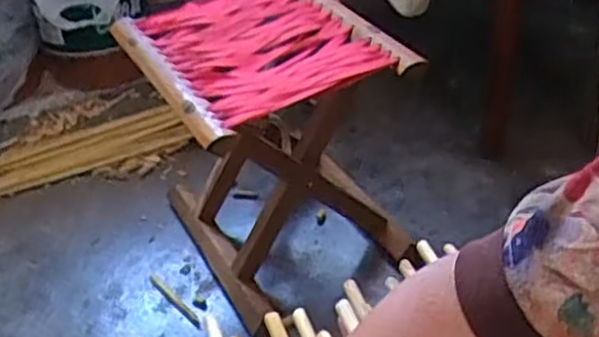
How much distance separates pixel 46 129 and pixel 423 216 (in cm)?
66.2

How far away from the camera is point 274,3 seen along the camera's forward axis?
2.874 ft

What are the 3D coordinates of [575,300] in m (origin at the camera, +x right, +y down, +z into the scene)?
(0.085, 0.041, 0.218)

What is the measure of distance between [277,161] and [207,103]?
4.76 inches

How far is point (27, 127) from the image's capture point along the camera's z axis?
1.23 metres

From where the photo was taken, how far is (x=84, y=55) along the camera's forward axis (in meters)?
1.24

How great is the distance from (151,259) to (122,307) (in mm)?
81

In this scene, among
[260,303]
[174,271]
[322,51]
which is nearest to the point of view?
[322,51]

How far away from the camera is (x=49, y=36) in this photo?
1.22 metres

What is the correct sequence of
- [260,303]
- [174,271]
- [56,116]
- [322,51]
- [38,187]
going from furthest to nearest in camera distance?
[56,116]
[38,187]
[174,271]
[260,303]
[322,51]

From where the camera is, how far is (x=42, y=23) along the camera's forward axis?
1.20m

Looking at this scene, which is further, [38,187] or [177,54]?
[38,187]

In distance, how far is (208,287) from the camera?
0.93 m

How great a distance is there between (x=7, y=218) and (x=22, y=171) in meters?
0.10

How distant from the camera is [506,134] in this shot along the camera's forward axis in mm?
1097

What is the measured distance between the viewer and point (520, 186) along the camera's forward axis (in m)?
1.01

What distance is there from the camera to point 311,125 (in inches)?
41.95

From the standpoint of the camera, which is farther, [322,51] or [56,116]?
[56,116]

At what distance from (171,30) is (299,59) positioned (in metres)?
0.17

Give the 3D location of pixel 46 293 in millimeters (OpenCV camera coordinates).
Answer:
(-335, 165, 963)

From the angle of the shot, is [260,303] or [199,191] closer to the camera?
[260,303]

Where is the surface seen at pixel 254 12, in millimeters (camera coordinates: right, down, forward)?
(-54, -191, 866)

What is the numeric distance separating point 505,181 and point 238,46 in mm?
444
